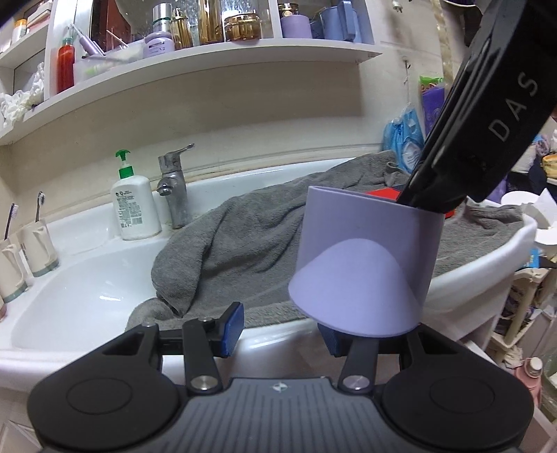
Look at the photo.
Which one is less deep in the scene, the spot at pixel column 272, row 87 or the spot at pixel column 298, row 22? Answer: The spot at pixel column 298, row 22.
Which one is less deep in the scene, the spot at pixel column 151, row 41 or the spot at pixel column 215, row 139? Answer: The spot at pixel column 151, row 41.
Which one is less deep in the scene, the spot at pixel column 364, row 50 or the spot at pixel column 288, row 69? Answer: The spot at pixel column 364, row 50.
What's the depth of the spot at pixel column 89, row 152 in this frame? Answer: 46.5 centimetres.
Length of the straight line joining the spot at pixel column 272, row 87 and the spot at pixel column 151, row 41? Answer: 28.2 centimetres.
